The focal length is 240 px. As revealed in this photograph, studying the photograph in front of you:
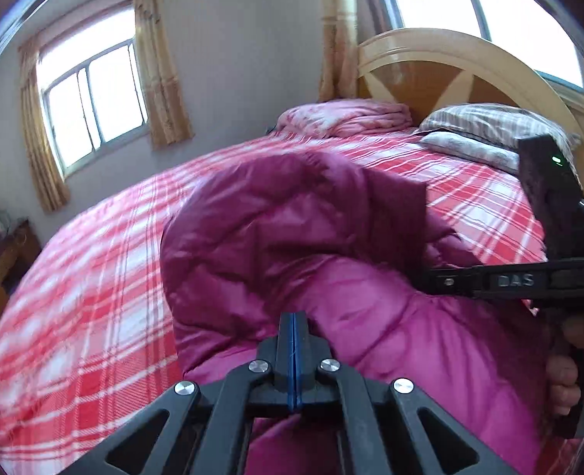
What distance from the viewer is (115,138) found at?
1.461 metres

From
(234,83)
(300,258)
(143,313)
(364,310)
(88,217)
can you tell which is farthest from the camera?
(234,83)

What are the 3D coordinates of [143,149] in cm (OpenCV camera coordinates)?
(-124.0, -76.8, 161.9)

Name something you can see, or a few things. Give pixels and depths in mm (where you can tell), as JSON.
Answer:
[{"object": "wooden headboard", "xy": [460, 60]}, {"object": "folded pink quilt", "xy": [345, 114], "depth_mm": 884}, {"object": "red plaid bed cover", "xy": [94, 280], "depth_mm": 325}]

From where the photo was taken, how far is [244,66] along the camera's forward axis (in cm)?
169.1

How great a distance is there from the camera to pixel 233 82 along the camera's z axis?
5.633 feet

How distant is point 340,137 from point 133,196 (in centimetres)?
87.4

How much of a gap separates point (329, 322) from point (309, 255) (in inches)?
2.26

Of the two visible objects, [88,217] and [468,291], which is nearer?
[468,291]

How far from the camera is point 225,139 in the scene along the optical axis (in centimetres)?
191.2

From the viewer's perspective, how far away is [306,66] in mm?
1768

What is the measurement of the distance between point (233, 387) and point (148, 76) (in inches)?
83.89

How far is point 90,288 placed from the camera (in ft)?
1.003

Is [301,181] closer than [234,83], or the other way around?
[301,181]

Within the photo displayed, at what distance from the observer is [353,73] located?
112.8cm

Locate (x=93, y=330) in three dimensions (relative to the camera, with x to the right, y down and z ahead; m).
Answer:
(-0.270, 0.118, 0.218)

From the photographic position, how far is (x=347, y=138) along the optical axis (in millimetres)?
841

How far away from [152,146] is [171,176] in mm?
1094
